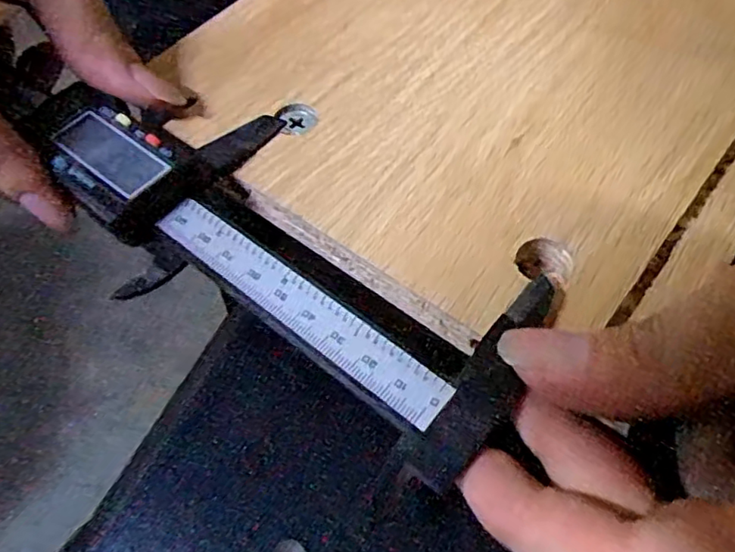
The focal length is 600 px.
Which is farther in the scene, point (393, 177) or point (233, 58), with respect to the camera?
point (233, 58)

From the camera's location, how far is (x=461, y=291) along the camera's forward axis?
15.7 centimetres

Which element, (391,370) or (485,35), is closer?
(391,370)

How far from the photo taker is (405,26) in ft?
0.72

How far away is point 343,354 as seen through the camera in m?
0.14

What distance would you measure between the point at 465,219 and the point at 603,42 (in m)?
0.09

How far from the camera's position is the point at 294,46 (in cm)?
21.6

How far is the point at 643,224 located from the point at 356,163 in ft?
0.28

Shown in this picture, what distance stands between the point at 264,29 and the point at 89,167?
0.291 feet

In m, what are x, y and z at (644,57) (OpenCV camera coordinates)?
(0.094, -0.074, 0.203)

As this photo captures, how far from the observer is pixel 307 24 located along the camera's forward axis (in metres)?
0.22

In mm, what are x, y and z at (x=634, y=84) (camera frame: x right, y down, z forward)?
(88, -63, 196)

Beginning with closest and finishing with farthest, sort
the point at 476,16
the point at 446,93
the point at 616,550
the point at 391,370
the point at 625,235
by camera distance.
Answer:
the point at 616,550 < the point at 391,370 < the point at 625,235 < the point at 446,93 < the point at 476,16

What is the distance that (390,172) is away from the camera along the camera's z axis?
0.595 feet

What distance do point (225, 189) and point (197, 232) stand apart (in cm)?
2.0

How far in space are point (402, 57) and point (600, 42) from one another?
0.07m

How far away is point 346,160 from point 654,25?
12.4 cm

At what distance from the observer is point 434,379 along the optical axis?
0.14 m

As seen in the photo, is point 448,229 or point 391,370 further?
point 448,229

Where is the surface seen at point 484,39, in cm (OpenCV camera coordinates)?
(4.1, -8.4, 21.3)

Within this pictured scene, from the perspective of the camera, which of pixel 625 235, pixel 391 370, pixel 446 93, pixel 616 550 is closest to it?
pixel 616 550

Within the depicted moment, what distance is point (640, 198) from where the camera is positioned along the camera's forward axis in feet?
0.56

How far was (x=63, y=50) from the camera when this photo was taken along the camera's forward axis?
190mm
